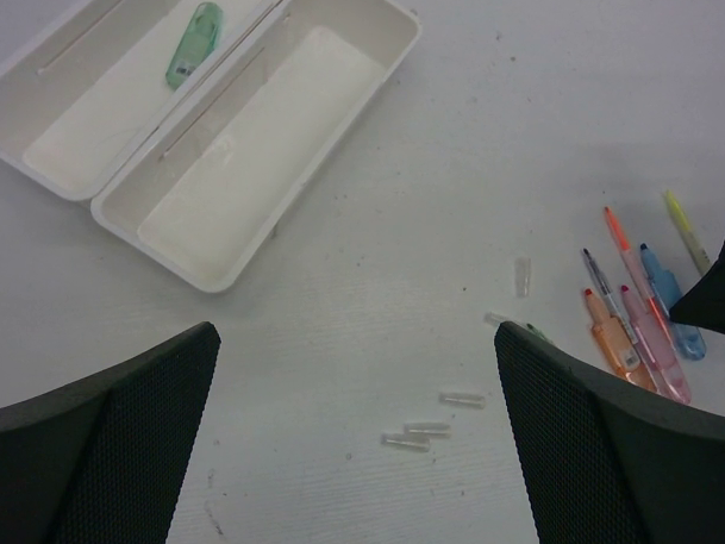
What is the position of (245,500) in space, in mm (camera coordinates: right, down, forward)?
(-79, 155, 313)

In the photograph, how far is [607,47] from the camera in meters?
0.49

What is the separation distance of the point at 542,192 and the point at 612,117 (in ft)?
0.43

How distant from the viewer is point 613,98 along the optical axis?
47.2 centimetres

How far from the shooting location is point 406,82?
0.42 metres

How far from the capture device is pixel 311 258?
0.36 m

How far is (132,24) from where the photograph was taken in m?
0.36

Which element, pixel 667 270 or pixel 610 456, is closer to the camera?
pixel 610 456

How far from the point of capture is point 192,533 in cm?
30.2

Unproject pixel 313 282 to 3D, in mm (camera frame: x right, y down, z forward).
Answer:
(-37, 8, 360)

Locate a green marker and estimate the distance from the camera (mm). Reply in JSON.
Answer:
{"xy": [193, 43], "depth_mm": 371}

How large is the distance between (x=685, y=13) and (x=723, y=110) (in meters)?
0.13

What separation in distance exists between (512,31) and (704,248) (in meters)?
0.29

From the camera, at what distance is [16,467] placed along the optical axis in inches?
2.68

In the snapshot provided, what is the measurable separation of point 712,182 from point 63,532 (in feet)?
1.94

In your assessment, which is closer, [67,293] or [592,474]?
[592,474]

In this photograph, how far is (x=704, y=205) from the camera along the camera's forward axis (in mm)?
463

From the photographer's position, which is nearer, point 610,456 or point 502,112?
point 610,456
